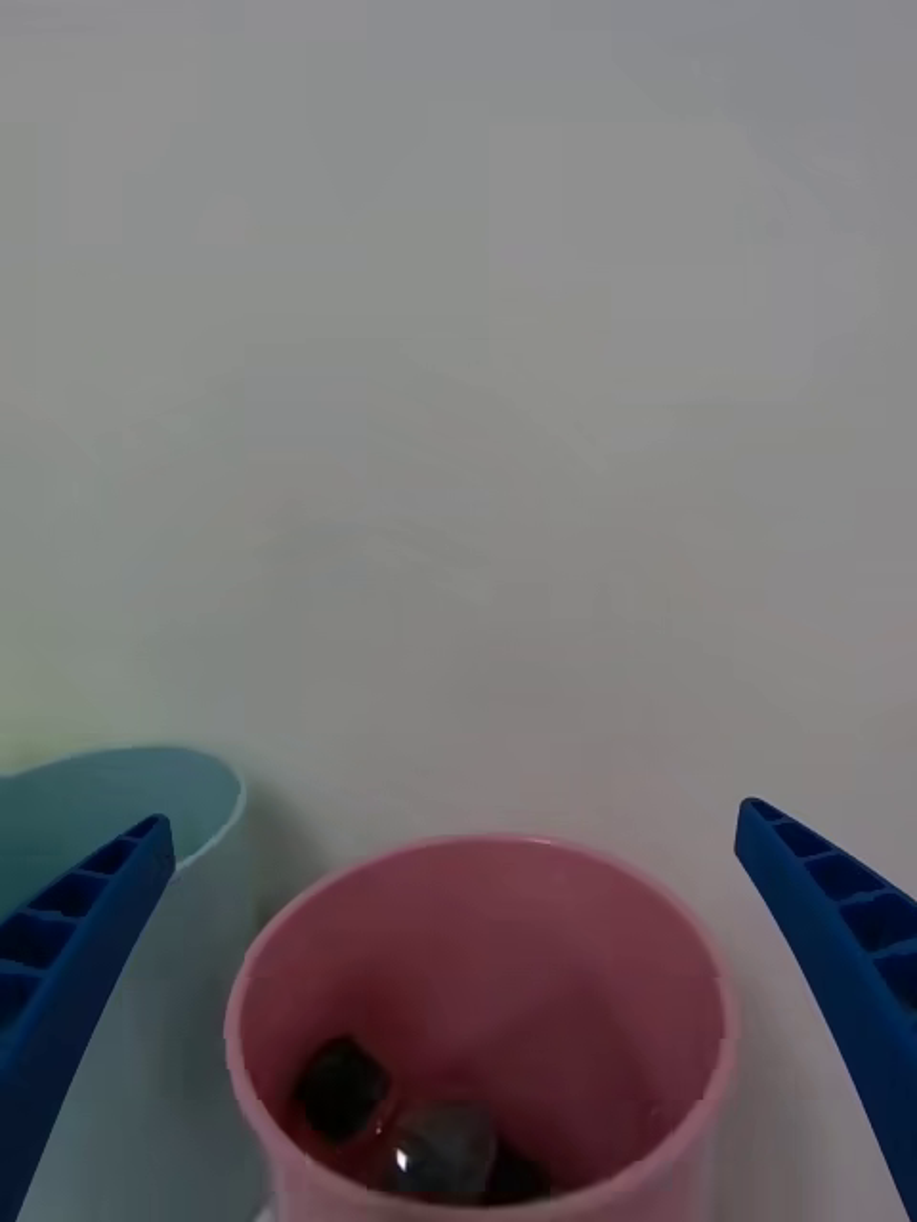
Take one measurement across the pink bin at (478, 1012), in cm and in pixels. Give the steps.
Actual span ≈ 15.6 cm
Edges: (226, 1029), (736, 1029)
Span in the image = 736 - 226 = 510 px
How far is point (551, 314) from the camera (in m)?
0.289
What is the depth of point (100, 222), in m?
0.374
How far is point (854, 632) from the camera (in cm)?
27.0
